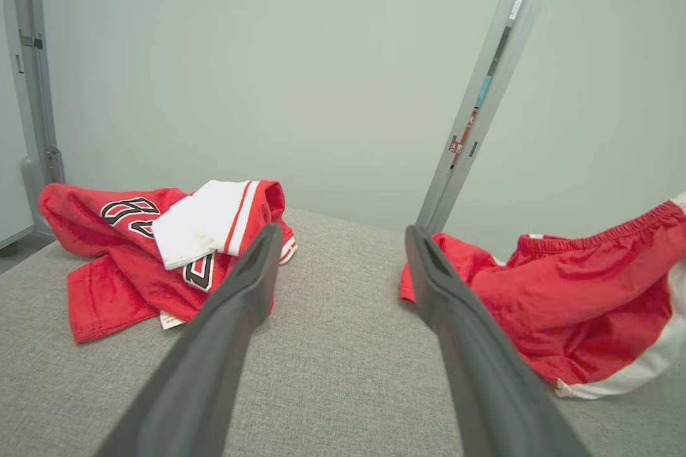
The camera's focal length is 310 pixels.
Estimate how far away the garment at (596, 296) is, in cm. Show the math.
Physical size ≈ 14.6 cm
Edges: (587, 238), (613, 393)
Apparent size = √((613 − 587)² + (393 − 238)²) = 157 px
Depth = focal length × physical size ÷ apparent size = 310 × 14.6 ÷ 157 = 28.8 cm
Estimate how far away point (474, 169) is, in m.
0.746
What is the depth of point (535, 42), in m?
0.629
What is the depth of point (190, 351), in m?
0.062
